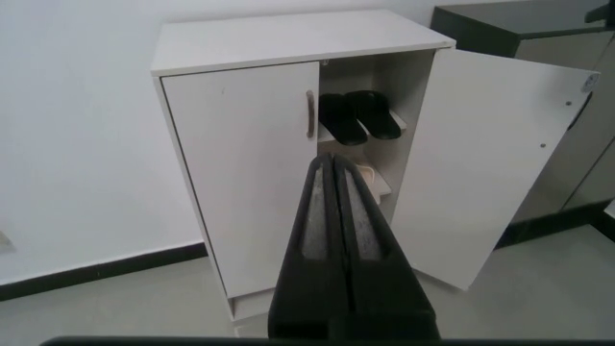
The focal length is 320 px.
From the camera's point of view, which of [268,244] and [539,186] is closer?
[268,244]

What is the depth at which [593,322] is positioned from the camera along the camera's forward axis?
0.90m

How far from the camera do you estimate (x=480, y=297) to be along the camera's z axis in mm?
942

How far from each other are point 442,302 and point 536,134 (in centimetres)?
60.1

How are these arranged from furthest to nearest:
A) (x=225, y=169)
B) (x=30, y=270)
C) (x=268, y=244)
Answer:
1. (x=30, y=270)
2. (x=268, y=244)
3. (x=225, y=169)

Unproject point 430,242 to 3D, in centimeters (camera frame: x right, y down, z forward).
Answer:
(29.7, 15.9, 76.2)

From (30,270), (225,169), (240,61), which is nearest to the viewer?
(240,61)

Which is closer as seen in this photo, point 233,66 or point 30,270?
point 233,66

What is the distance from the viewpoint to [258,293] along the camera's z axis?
897mm

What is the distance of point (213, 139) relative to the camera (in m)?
0.48

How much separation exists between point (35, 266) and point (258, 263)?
647mm

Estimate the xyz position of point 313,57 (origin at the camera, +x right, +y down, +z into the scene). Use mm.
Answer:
(10, -167, 445)

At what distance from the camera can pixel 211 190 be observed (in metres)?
0.54

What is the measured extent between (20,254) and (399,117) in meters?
1.01

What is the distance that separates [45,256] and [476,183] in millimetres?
1074

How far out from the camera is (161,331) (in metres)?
0.84

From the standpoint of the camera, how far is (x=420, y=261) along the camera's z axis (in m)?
0.81

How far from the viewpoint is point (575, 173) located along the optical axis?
0.91 meters

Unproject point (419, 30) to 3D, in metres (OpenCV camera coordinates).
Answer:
(0.192, -0.249, 0.538)

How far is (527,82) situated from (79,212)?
98.7 centimetres

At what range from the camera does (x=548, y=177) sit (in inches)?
34.12

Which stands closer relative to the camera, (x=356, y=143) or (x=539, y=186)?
(x=356, y=143)

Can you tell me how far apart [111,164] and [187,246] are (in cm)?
33.8
